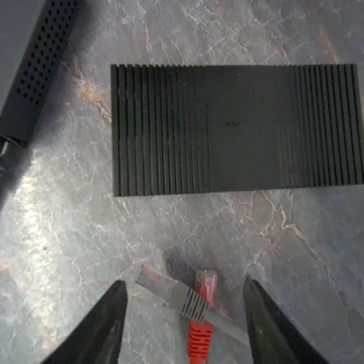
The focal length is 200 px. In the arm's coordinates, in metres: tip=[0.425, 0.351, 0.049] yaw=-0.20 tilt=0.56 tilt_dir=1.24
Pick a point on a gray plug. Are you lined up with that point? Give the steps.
Gray plug: pixel (170, 290)
Going straight down, the gripper lands at: (179, 277)
Offset right in the picture ≈ -0.004 m
Offset up in the picture ≈ -0.004 m
Picture right, in the arm's axes = (cos(yaw), sin(yaw)) = (cos(-0.20), sin(-0.20)) = (0.980, -0.199)
Picture up, in the arm's axes = (-sin(yaw), cos(yaw)) = (0.199, 0.980)
Move = offset right × picture right + offset up × picture up = -0.004 × (0.980, -0.199) + (-0.004) × (0.199, 0.980) = (-0.005, -0.003) m
Target = tip + move = (0.425, 0.351) + (-0.005, -0.003) = (0.420, 0.348) m
Length of the move = √((-0.005)² + (-0.003)²) = 0.006 m
Lined up (within 0.02 m)? 0.006 < 0.02, so yes
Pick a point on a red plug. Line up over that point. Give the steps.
Red plug: pixel (206, 283)
Going straight down, the gripper lands at: (179, 277)
Offset right in the picture ≈ 0.017 m
Offset up in the picture ≈ -0.007 m
Picture right, in the arm's axes = (cos(yaw), sin(yaw)) = (cos(-0.20), sin(-0.20)) = (0.980, -0.199)
Picture up, in the arm's axes = (-sin(yaw), cos(yaw)) = (0.199, 0.980)
Move = offset right × picture right + offset up × picture up = 0.017 × (0.980, -0.199) + (-0.007) × (0.199, 0.980) = (0.015, -0.010) m
Target = tip + move = (0.425, 0.351) + (0.015, -0.010) = (0.440, 0.341) m
Length of the move = √(0.015² + (-0.010)²) = 0.018 m
Lined up before the move (within 0.02 m)? 0.018 < 0.02, so yes
